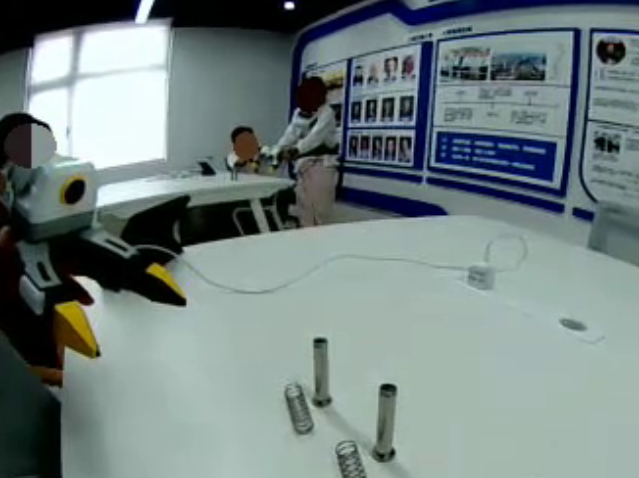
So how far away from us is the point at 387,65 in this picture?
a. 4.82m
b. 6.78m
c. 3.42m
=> c. 3.42m
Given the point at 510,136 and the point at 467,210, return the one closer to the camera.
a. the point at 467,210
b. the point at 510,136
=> b. the point at 510,136
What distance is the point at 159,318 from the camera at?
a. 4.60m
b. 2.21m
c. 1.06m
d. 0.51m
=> d. 0.51m
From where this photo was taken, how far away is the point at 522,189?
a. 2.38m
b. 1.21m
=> a. 2.38m
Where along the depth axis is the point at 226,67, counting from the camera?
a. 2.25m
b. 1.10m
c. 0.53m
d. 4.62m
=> d. 4.62m
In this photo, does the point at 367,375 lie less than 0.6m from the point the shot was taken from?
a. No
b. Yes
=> b. Yes
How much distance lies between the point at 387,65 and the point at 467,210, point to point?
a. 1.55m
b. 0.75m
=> a. 1.55m
